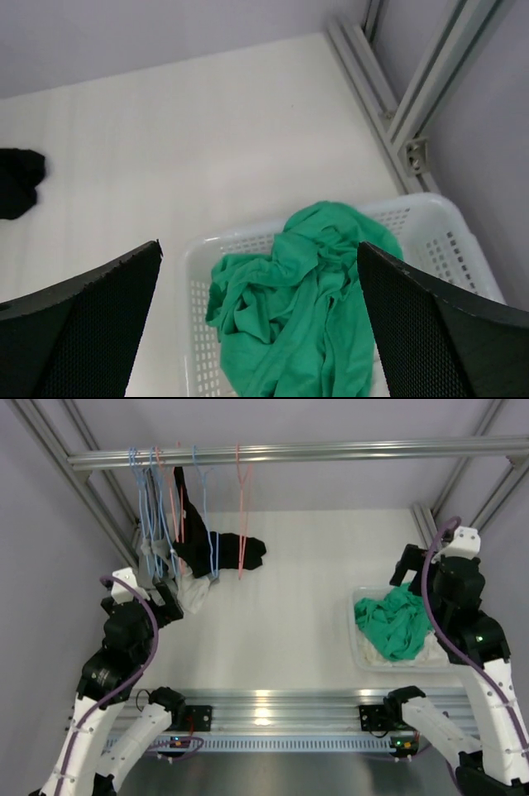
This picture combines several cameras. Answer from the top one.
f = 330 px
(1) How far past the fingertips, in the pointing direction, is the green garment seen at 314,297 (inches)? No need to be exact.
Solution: In the gripper's forward direction, the gap from the tips to the green garment seen at 314,297 measures 2 in.
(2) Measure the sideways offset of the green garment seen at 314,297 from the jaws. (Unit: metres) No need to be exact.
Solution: I need to move sideways to line up with the green garment seen at 314,297, and the move is 0.06 m right.
